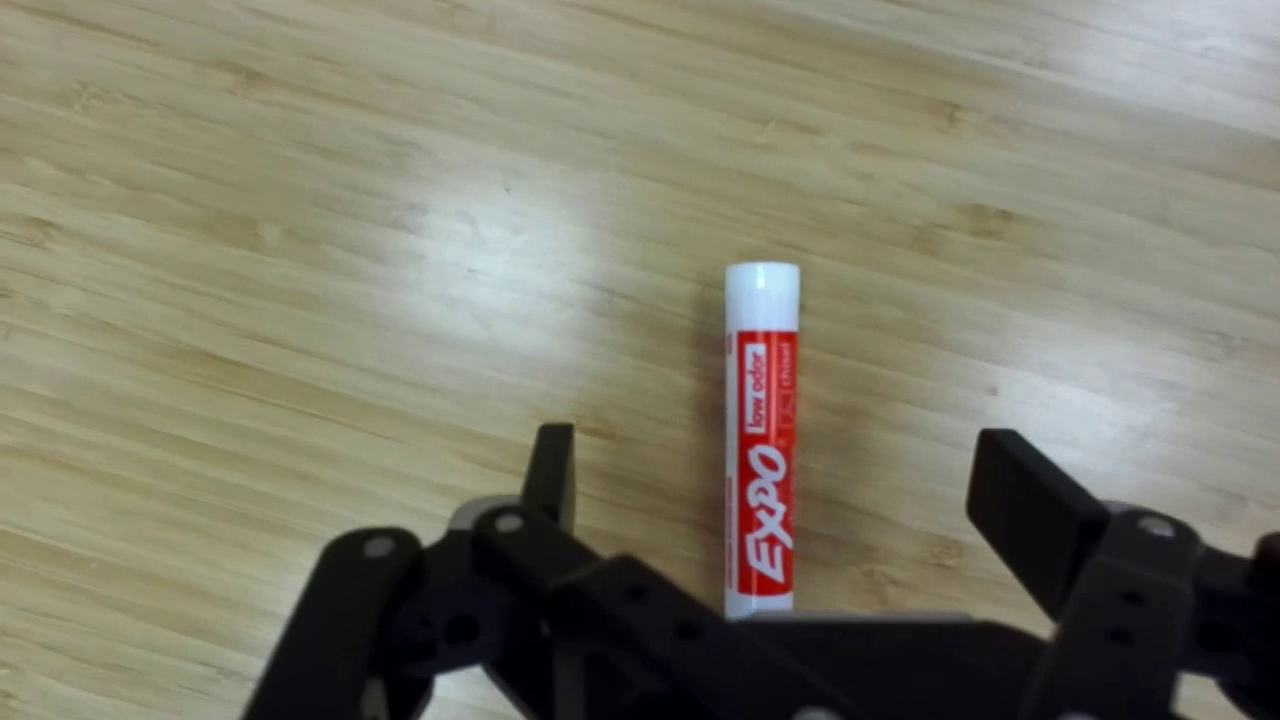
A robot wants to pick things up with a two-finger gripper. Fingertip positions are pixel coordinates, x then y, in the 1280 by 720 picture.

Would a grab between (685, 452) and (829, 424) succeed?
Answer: Yes

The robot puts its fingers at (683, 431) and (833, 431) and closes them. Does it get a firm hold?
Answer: Yes

